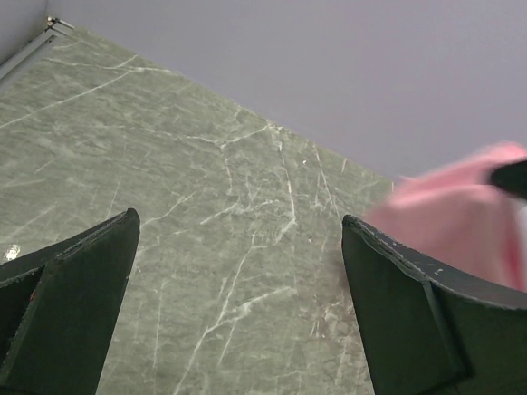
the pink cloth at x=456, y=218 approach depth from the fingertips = 12 cm
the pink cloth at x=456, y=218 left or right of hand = right
